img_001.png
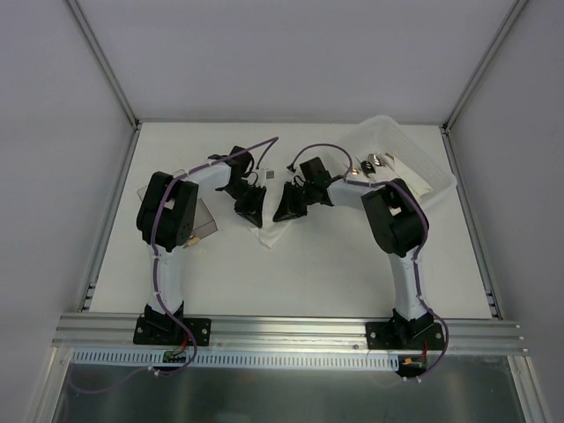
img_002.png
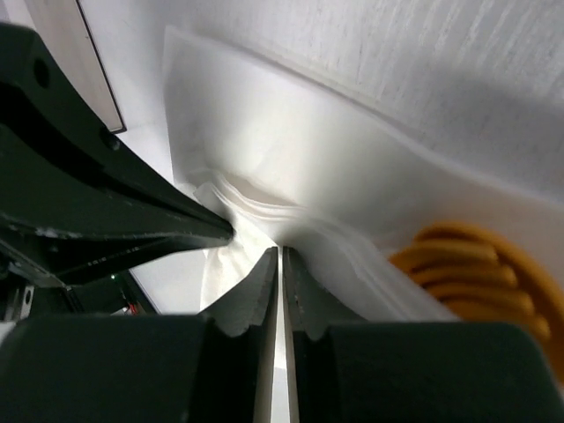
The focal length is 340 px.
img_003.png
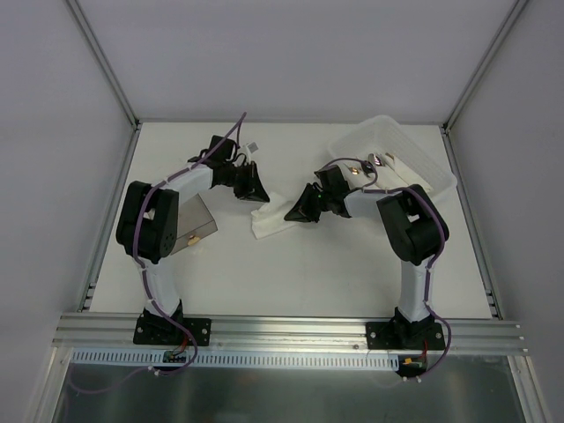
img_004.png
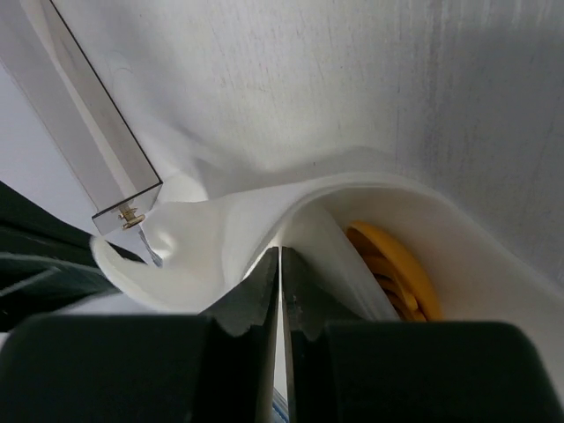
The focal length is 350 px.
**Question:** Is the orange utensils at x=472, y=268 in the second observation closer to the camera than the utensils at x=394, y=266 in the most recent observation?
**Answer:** Yes

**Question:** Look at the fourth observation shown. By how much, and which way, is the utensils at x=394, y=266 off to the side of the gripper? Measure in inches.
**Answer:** Right 1.5 inches

